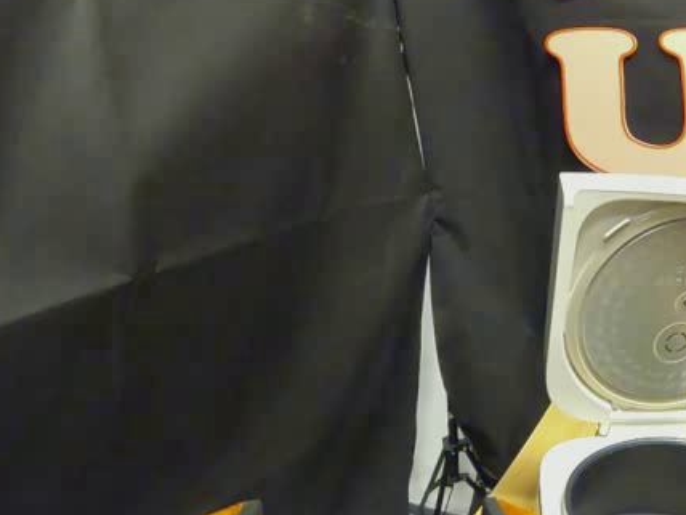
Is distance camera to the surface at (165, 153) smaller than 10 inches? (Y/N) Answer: N
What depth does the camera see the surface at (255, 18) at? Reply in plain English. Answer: From where the picture was taken, the surface at (255, 18) is about 64.1 centimeters away.
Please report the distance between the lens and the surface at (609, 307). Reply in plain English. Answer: The camera is separated from the surface at (609, 307) by 37.2 centimeters.
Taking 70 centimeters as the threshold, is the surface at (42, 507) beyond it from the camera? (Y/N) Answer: N
